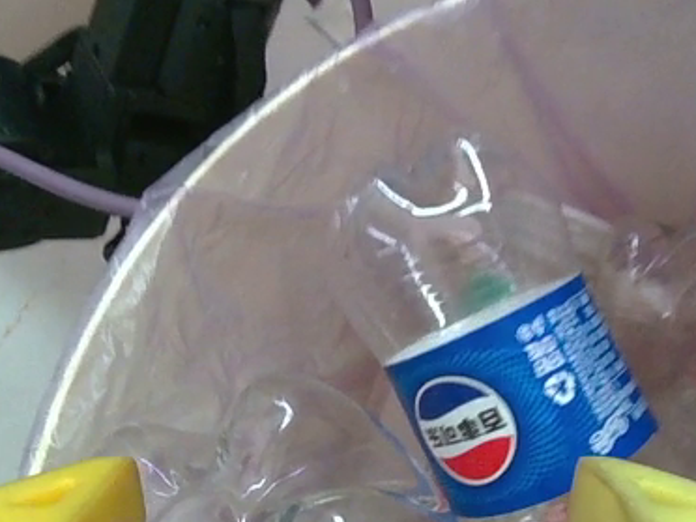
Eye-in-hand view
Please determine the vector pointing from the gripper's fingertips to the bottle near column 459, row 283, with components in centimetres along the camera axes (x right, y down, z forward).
[2.6, -2.1, 8.4]
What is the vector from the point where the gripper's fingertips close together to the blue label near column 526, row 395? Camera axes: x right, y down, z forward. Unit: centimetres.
[4.0, 0.3, 7.2]
